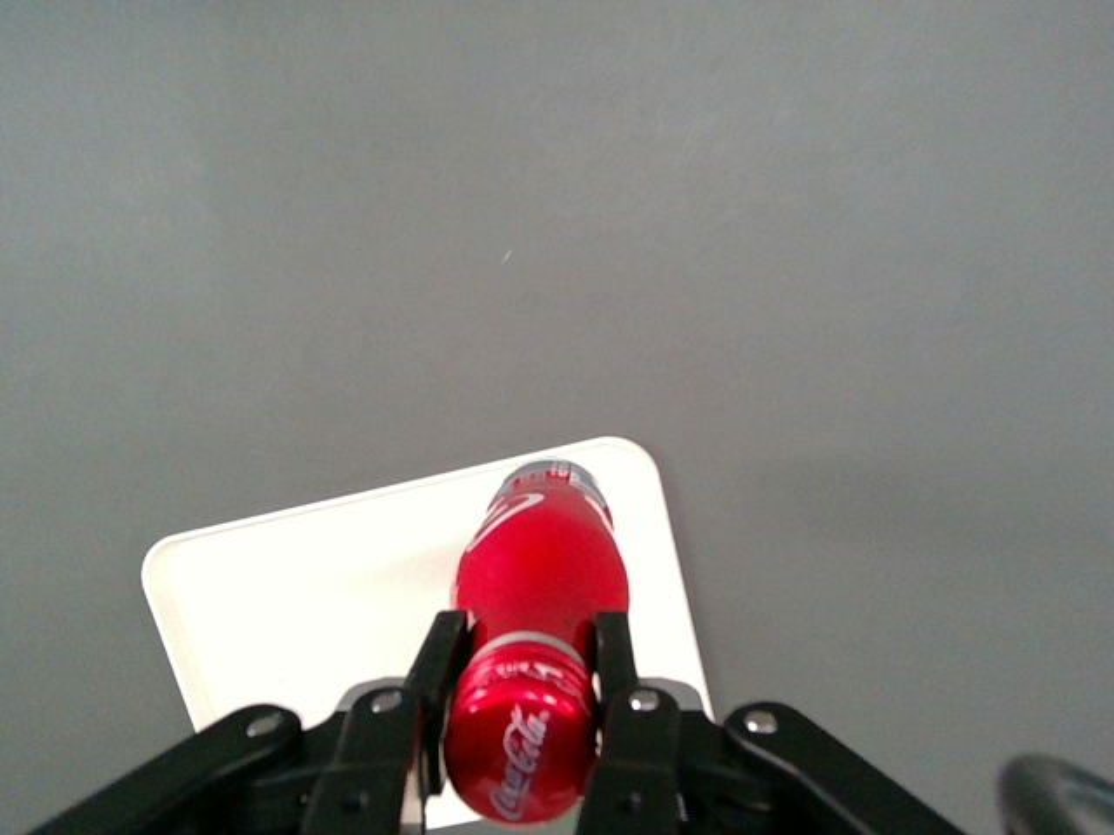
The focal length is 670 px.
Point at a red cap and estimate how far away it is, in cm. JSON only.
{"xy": [519, 740], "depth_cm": 10.4}
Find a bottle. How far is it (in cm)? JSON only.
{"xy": [540, 569], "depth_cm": 15.0}
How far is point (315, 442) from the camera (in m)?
0.46
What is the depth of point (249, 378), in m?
0.46
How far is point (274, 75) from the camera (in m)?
0.42
